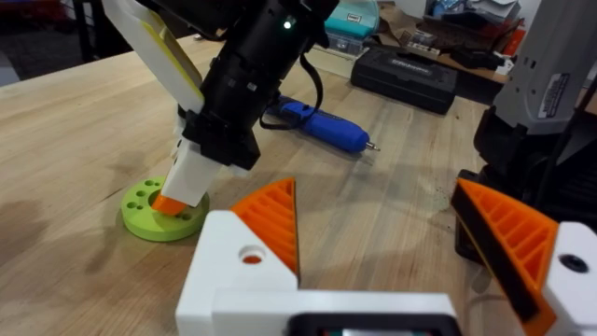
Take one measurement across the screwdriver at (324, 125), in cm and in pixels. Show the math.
True span ≈ 4.7 cm
Endpoints: (319, 139), (330, 113)
Span in pixels = √((330 − 319)² + (139 − 113)²) = 28 px
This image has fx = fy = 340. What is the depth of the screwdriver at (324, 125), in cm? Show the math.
Distance = focal length × true span ÷ span in pixels = 340 × 4.7 ÷ 28 = 57.1 cm
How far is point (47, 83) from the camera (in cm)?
56.8
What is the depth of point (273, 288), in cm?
9.6
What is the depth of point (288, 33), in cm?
25.1
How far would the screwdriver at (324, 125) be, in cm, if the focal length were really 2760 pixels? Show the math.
Distance = focal length × true span ÷ span in pixels = 2760 × 4.7 ÷ 28 = 463.3 cm
